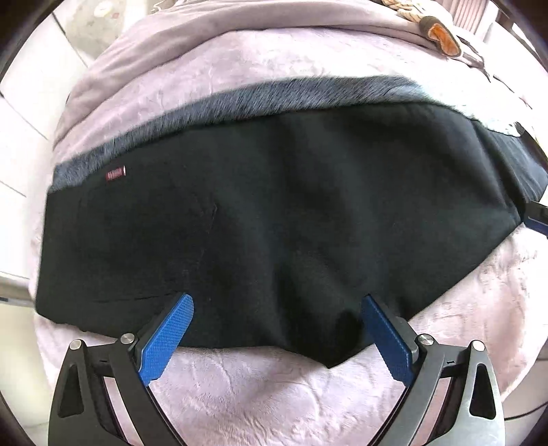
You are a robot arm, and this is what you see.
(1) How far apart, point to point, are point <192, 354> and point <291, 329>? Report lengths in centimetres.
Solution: A straight line from point <192, 354> to point <291, 329> would be 7.4 centimetres long.
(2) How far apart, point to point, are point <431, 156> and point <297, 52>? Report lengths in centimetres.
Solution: A straight line from point <431, 156> to point <297, 52> would be 18.3 centimetres long.
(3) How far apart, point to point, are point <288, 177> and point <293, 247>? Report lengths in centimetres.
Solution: A straight line from point <288, 177> to point <293, 247> would be 4.7 centimetres long.
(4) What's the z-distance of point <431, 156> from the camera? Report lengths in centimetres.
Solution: The range from the camera to point <431, 156> is 13.3 centimetres.
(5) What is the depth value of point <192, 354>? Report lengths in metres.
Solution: Relative to the camera, point <192, 354> sits at a depth of 0.124 metres.
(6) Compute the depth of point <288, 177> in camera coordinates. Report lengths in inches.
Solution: The range from the camera to point <288, 177> is 5.5 inches.
